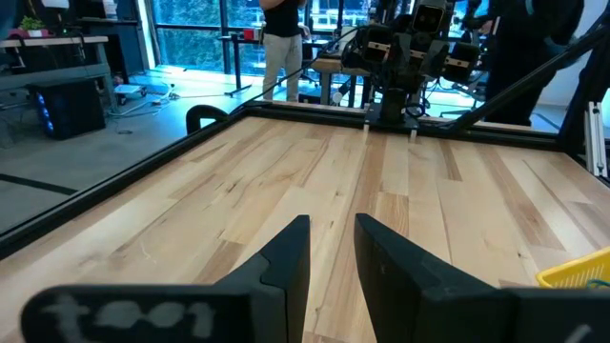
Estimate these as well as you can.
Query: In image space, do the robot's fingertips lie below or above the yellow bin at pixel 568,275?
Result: above
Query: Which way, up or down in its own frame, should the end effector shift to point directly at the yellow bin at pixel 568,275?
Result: down
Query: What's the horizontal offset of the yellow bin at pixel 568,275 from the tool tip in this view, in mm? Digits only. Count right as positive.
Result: +199
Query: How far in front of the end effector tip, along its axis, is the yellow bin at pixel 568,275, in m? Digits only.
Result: 0.107
